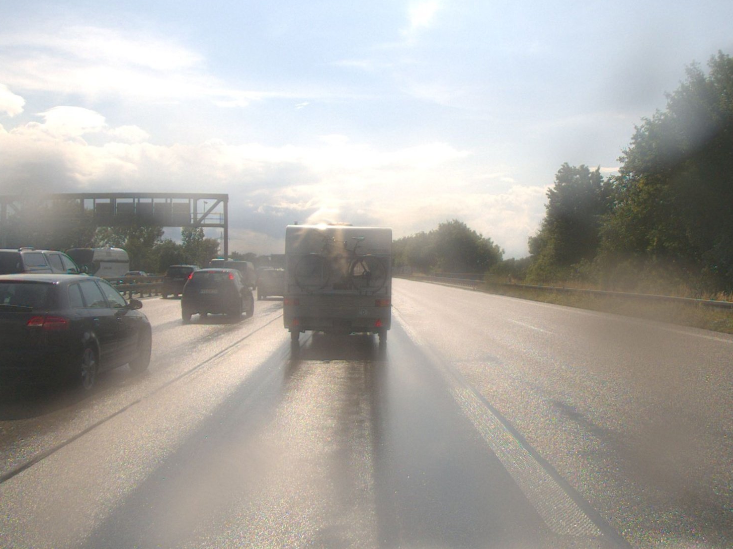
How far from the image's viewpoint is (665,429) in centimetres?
792

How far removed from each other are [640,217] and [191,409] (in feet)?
120

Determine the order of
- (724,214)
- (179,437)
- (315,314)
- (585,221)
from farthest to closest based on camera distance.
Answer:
(585,221), (724,214), (315,314), (179,437)

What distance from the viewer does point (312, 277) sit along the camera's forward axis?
617 inches

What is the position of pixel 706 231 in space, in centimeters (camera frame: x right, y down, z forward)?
(1409, -170, 3304)

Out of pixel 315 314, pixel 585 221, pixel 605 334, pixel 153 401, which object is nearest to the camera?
pixel 153 401

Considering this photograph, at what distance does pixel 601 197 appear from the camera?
2142 inches

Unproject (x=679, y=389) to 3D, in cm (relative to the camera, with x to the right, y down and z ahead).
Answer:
(407, 143, 1041)

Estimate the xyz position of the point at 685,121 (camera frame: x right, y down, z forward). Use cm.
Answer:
(1250, -574, 3122)

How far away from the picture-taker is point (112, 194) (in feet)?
242

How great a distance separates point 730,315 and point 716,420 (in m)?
16.3

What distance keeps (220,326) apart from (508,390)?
11.9m

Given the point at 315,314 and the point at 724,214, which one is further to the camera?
the point at 724,214

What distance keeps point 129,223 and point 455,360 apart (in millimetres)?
65137

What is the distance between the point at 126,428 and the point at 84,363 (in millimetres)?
2022

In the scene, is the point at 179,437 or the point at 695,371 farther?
the point at 695,371

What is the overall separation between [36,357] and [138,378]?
2778 mm

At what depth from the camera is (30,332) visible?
8.62 m

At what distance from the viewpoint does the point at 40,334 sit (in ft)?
28.3

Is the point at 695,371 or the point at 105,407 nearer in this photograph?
the point at 105,407

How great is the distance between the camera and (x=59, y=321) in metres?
8.86

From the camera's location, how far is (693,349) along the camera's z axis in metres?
16.1

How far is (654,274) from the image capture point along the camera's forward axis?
36254mm
